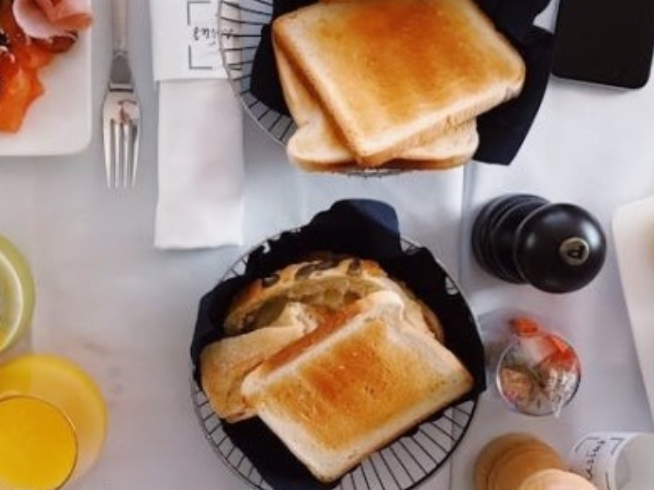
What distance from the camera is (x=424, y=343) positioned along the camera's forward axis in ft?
3.36

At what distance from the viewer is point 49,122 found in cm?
103

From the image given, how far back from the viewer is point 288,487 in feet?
3.43

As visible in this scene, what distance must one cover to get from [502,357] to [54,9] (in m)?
0.54

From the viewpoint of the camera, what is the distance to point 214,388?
39.7 inches

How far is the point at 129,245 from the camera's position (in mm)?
1093

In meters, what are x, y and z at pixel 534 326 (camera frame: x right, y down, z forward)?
(0.20, 0.08, 1.13)

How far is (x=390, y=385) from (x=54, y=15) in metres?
0.46

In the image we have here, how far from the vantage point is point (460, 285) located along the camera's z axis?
45.7 inches

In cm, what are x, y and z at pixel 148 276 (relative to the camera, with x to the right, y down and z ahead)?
(-18, 3, 110)

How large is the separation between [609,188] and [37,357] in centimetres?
61

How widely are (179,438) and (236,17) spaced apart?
1.38 feet

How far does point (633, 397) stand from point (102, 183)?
60 cm

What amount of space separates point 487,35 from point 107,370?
1.60ft

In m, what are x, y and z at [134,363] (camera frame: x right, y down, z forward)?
(-0.19, 0.12, 1.10)

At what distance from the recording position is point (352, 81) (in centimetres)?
105

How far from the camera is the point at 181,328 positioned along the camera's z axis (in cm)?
111

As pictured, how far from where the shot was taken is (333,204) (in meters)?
1.04
